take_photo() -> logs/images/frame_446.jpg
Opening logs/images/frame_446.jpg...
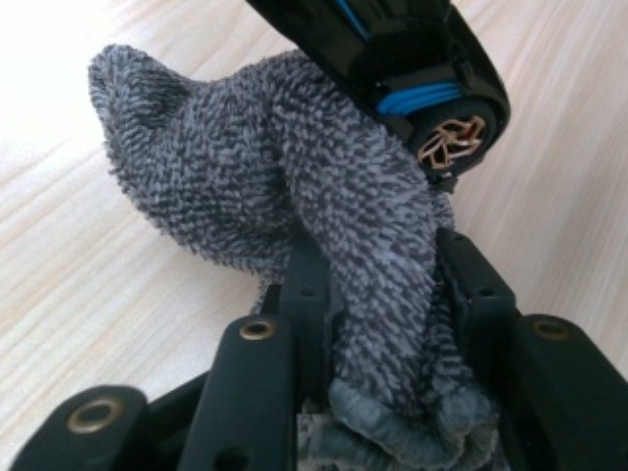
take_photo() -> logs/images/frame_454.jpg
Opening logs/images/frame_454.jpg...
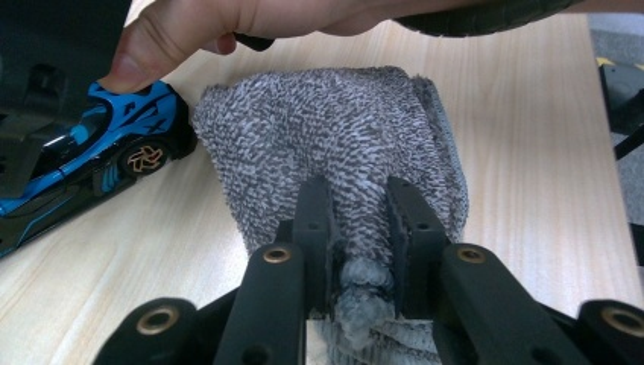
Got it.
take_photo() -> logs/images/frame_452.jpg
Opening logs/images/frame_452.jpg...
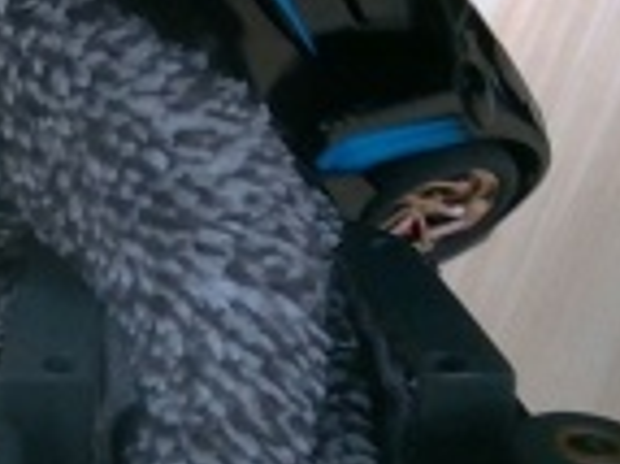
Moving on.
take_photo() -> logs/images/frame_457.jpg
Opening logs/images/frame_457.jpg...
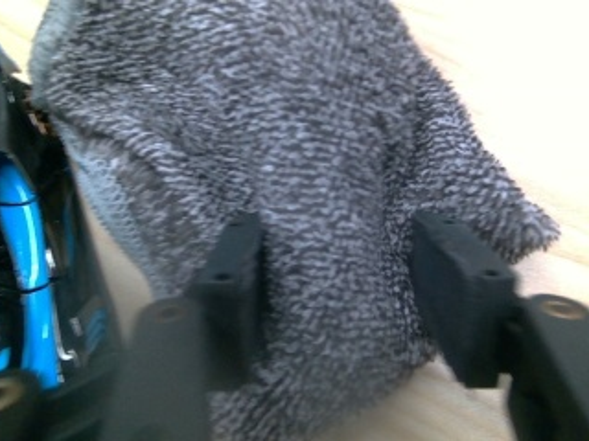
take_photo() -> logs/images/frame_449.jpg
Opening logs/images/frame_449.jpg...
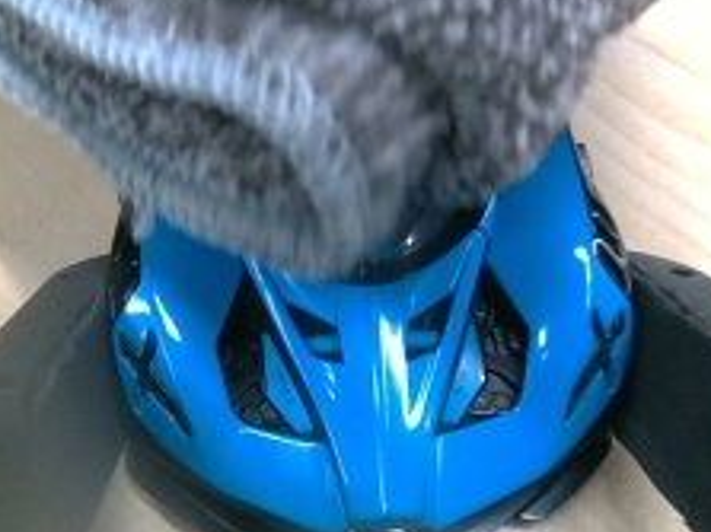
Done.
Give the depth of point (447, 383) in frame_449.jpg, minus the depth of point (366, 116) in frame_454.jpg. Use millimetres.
-32 mm

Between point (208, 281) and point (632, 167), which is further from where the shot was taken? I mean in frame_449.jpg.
point (632, 167)

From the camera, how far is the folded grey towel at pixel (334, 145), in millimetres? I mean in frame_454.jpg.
about 103 mm

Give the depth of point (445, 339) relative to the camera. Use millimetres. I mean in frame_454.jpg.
about 70 mm

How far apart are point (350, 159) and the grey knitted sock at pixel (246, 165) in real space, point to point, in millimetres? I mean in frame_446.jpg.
about 23 mm

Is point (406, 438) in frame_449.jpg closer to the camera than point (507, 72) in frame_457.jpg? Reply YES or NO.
YES

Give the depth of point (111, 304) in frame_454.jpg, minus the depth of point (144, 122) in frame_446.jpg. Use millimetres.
43 mm

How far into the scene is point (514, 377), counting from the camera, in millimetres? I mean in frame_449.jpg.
about 76 mm

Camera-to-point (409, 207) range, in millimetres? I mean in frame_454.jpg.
about 83 mm

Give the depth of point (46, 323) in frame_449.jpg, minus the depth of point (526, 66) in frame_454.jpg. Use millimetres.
-141 mm

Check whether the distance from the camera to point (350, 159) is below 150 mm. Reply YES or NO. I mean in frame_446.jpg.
YES

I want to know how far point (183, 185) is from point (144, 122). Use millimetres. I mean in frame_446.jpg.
about 18 mm

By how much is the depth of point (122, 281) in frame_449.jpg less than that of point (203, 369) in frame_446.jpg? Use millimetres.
78 mm

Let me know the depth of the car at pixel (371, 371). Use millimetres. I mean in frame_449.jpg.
about 73 mm

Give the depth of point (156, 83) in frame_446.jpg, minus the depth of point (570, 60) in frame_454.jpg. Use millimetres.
-117 mm

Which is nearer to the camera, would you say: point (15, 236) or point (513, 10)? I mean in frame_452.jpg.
point (15, 236)

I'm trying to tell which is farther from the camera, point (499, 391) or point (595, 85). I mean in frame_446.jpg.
point (595, 85)

